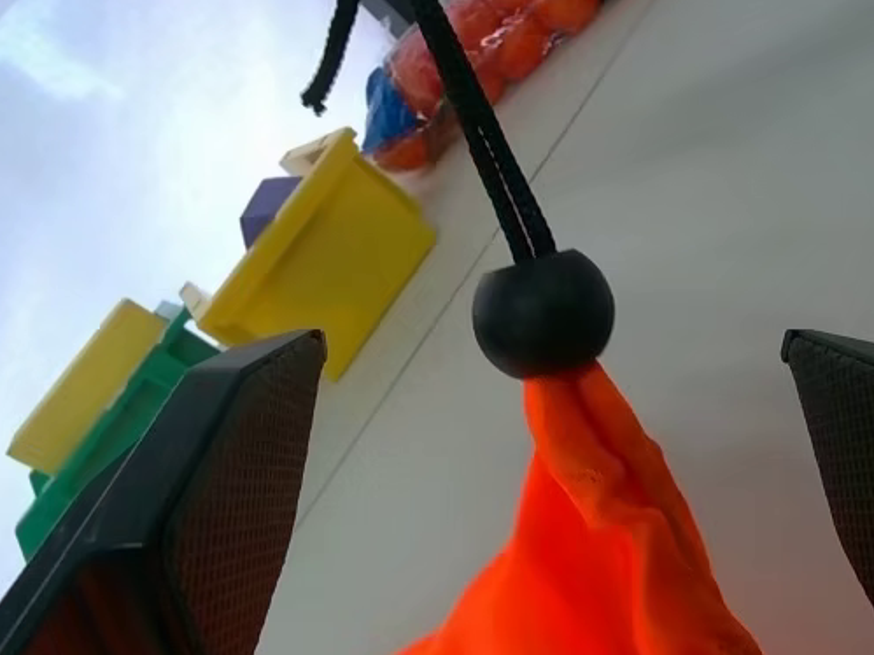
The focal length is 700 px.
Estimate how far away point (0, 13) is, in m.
0.61
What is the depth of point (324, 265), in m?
0.36
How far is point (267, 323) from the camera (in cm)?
35.1
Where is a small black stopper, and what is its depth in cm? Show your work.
Position in the image: (545, 310)
Endpoints: (477, 334), (612, 298)
Span in pixels = sqrt((612 - 477)**2 + (334 - 298)**2) = 140 px
Actual span ~ 2.0 cm
Distance from the camera = focal length * actual span / span in pixels = 700 * 2.0 / 140 = 10.0 cm
